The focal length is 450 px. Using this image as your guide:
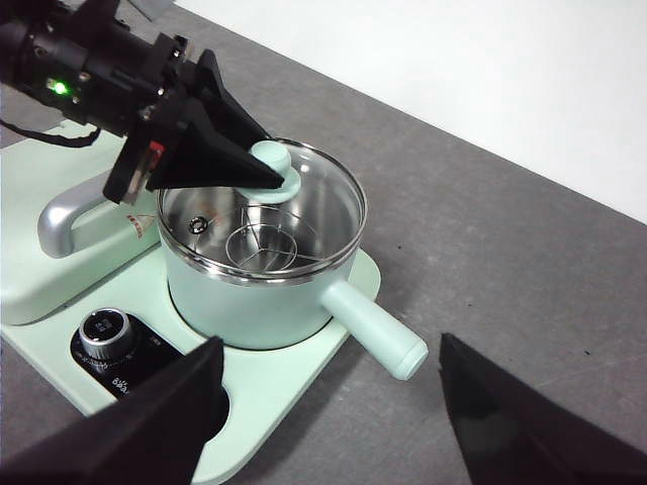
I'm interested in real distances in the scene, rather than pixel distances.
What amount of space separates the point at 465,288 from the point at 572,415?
1.451ft

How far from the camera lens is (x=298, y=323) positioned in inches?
13.51

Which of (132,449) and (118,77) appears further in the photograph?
(118,77)

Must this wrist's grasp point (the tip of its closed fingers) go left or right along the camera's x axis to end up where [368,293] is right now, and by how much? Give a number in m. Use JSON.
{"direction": "right", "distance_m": 0.032}

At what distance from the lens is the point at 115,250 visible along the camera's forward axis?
371 mm

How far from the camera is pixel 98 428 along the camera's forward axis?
0.08m

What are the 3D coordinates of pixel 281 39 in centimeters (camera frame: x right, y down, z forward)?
(-9.1, -36.6, 83.3)

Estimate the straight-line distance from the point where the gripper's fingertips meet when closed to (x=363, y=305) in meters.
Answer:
0.20

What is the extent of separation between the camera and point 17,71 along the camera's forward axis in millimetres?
245

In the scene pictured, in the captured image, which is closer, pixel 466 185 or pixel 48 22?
pixel 48 22

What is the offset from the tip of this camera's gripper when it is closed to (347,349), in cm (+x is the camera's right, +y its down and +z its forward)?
(1.4, 7.3, 31.0)

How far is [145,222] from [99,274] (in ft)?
0.18

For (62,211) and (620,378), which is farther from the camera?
(620,378)

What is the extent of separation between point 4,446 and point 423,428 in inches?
12.67

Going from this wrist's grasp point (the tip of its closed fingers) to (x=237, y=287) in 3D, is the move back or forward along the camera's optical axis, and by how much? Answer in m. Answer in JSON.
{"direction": "forward", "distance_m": 0.175}

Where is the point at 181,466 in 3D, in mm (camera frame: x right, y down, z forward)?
(-31, 47, 96)

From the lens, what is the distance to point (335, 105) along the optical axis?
2.445 feet

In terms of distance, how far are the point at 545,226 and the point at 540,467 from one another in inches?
23.35

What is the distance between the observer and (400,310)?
47.4 centimetres

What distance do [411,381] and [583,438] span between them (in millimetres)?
361

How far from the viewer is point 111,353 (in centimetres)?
32.5

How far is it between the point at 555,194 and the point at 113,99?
608mm

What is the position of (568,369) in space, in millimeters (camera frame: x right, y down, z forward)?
(236, 128, 456)

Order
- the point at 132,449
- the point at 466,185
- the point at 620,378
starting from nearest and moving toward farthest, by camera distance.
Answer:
the point at 132,449 < the point at 620,378 < the point at 466,185

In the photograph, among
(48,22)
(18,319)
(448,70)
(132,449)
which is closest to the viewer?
(132,449)

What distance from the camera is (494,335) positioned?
471 mm

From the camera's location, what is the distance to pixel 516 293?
51.7 cm
